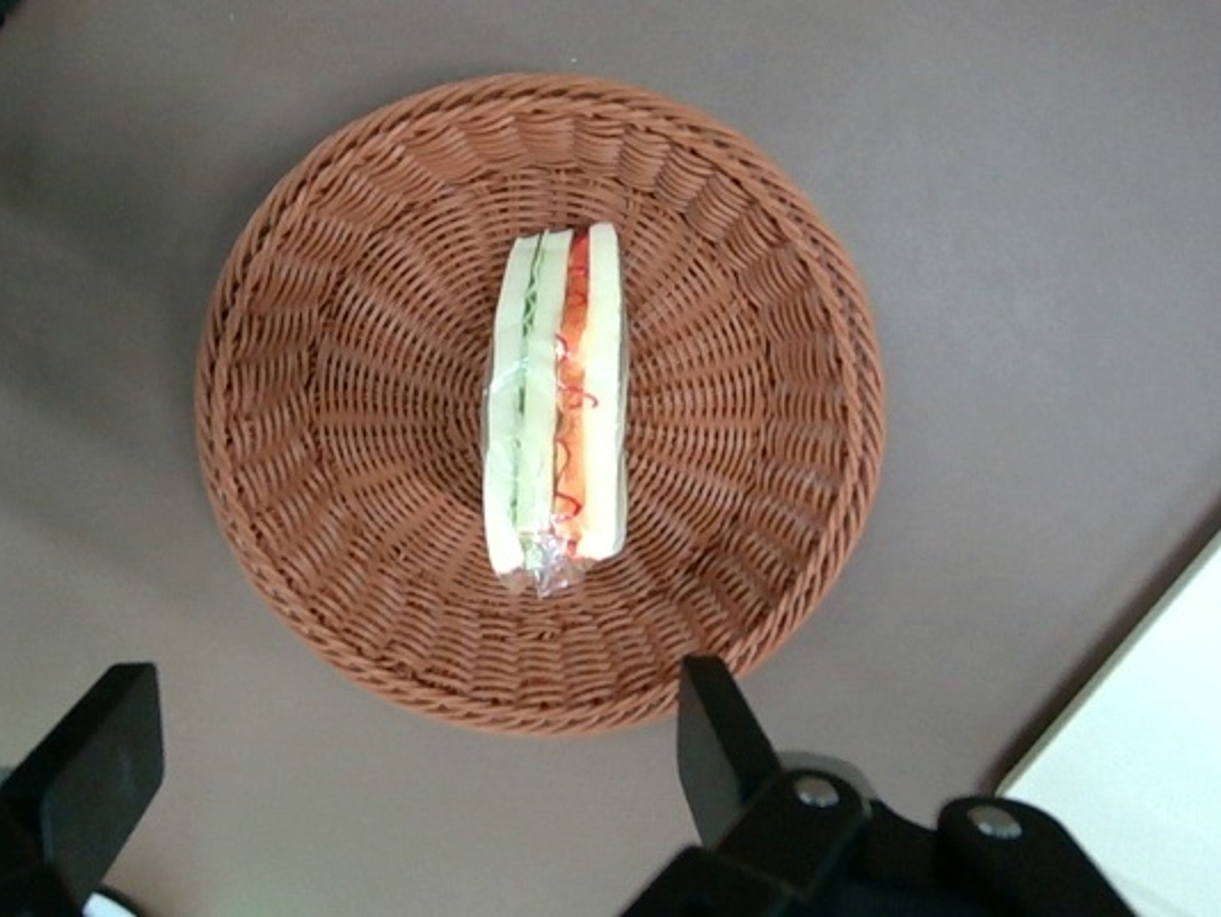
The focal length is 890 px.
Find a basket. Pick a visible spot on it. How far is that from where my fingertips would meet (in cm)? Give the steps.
Where the fingertips would meet: pixel (469, 664), depth ≈ 16.3 cm
Basket: pixel (325, 394), depth ≈ 42.6 cm
Ahead = object depth − fingertip depth = 42.6 − 16.3 = 26.3 cm
Right of the fingertips ≈ -8.8 cm
Down from the fingertips ≈ -4.6 cm
Straight-line distance = √(ahead² + right² + down²) = √(26.3² + (-8.8)² + (-4.6)²) = 28.1 cm
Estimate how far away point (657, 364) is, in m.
0.404
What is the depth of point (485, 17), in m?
0.394
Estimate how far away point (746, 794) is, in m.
0.113
